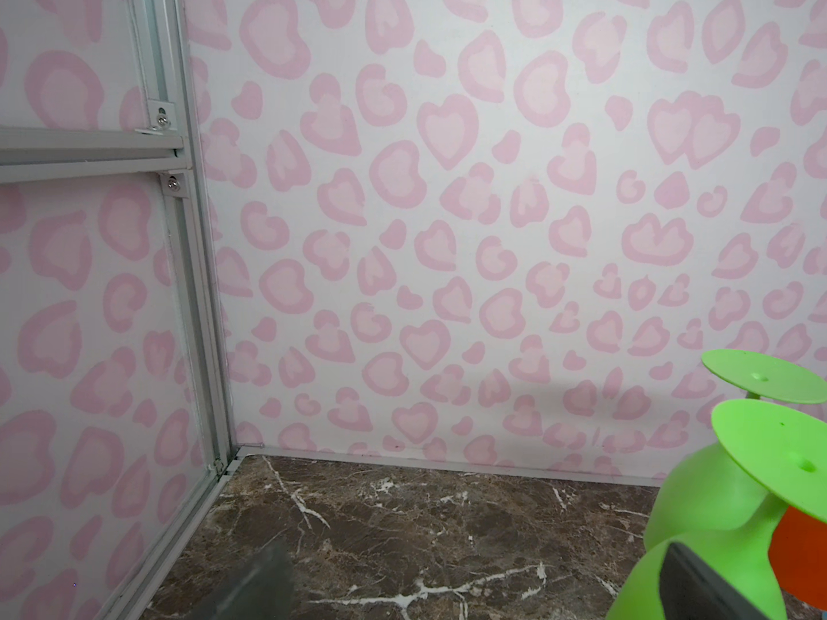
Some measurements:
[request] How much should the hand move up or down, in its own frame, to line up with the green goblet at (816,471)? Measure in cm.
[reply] down by 3.1
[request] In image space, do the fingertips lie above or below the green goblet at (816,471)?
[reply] below
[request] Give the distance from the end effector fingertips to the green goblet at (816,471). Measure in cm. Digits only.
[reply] 16.4
